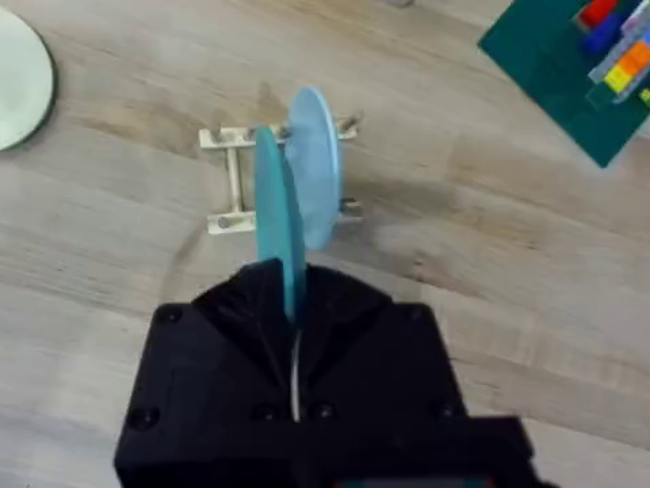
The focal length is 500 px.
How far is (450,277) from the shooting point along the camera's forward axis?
0.442 metres

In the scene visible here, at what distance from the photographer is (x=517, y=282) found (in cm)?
45.4

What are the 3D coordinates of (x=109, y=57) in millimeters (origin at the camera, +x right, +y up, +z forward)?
(-171, 148, 379)

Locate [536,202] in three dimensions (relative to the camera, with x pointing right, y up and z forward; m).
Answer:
(0.187, 0.037, 0.454)

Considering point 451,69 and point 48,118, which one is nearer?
point 48,118

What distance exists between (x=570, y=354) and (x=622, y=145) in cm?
19.5

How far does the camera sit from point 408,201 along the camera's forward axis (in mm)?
431

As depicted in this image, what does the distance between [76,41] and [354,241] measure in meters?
0.275

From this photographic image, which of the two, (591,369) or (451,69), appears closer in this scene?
(451,69)

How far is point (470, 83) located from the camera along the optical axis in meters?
0.438

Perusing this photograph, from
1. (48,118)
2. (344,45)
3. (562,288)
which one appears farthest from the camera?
(562,288)

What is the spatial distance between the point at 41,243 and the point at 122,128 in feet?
0.365

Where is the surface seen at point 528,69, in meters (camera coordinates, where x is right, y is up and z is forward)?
(0.178, 0.153, 0.446)

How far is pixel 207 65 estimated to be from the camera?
394 mm

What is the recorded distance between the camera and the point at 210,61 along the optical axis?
0.394 m

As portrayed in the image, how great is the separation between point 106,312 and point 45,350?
0.182 ft

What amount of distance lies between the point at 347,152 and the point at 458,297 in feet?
0.524

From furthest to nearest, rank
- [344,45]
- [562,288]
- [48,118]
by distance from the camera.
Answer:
[562,288] → [344,45] → [48,118]

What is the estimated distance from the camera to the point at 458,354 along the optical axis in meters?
0.446

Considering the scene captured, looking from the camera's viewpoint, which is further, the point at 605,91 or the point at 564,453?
the point at 564,453

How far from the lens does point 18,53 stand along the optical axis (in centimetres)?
36.0

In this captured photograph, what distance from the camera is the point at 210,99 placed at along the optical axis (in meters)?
0.395

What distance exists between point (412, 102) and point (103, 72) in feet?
0.835
